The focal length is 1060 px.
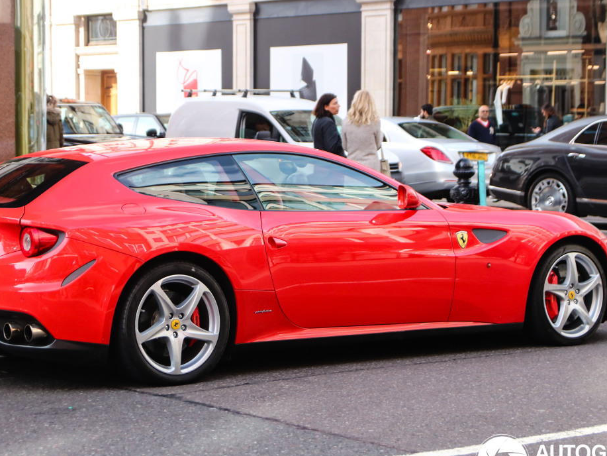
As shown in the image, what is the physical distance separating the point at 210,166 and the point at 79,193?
2.81 ft

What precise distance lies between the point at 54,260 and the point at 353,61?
76.9ft

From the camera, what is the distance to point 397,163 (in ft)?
53.2

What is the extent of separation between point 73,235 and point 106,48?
29771 millimetres

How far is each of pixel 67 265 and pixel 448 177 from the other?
11.7m

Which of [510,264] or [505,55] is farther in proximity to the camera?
[505,55]

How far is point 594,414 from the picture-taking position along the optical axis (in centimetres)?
528

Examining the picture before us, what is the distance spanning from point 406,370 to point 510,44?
20.4m

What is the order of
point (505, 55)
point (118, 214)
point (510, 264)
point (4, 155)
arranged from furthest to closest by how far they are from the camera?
point (505, 55), point (4, 155), point (510, 264), point (118, 214)

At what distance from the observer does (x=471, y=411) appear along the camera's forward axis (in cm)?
532

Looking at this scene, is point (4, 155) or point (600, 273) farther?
point (4, 155)

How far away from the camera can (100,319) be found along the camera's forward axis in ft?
17.8

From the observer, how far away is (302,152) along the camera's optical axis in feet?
21.3

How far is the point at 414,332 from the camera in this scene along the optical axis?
21.3 feet

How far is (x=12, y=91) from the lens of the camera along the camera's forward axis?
13.8 meters

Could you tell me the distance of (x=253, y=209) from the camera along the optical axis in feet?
19.9

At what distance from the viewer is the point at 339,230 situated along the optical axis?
20.4 ft

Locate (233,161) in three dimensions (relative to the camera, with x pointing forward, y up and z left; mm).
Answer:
(6237, 392, 409)

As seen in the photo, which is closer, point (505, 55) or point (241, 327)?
point (241, 327)

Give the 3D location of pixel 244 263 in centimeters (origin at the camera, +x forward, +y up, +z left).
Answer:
(587, -20, 33)

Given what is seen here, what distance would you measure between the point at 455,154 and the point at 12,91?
691 centimetres

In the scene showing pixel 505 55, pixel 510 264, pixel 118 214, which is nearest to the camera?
pixel 118 214

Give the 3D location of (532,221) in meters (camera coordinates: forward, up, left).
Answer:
(6.90, 0.05, -1.47)
